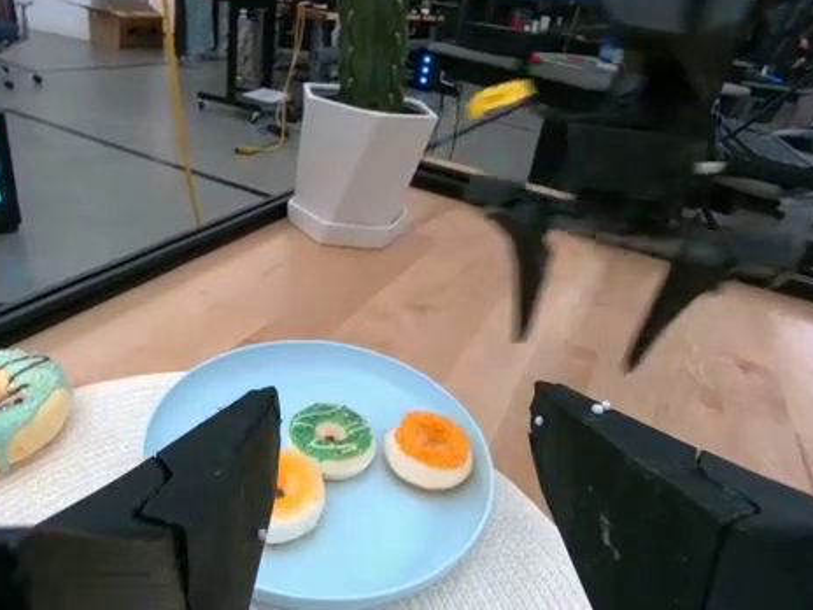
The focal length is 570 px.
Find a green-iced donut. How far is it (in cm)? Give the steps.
Pixel: (330, 428)
Edges: (303, 409), (364, 467)
Size in pixels = sqrt((364 - 303)^2 + (467 - 409)^2) = 84 px
Physical size: about 4.9 cm
Distance = focal length * physical size / size in pixels = 570 * 4.9 / 84 = 33.2 cm
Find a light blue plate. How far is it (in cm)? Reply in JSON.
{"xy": [396, 531], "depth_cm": 28.7}
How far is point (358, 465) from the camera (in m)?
0.31
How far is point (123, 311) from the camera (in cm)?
43.2
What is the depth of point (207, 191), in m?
2.93
